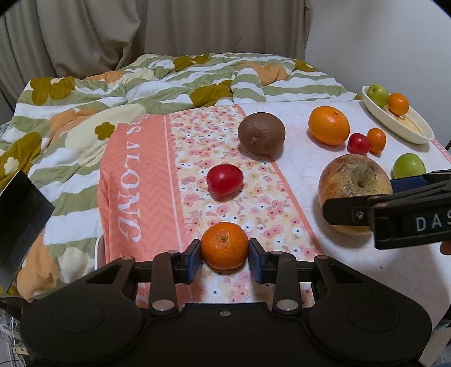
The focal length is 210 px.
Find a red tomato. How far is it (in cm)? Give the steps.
Pixel: (225, 180)
Edges: (207, 185), (242, 173)
Apparent size = sqrt((242 - 207)^2 + (185 - 173)^2) = 37 px
Actual size: about 3.5 cm
Depth = focal length * actual size / apparent size = 210 * 3.5 / 37 = 19.9 cm
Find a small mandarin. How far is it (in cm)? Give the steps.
Pixel: (225, 245)
Edges: (224, 221), (224, 271)
Apparent size = 271 - 221 = 50 px
Actual size: about 3.6 cm
Depth = focal length * actual size / apparent size = 210 * 3.6 / 50 = 15.1 cm
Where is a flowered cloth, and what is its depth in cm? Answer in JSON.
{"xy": [141, 181], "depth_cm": 20.7}
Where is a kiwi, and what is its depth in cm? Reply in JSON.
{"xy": [261, 133], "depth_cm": 21.3}
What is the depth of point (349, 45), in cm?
79.3
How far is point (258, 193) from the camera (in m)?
0.205
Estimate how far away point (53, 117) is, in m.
0.563
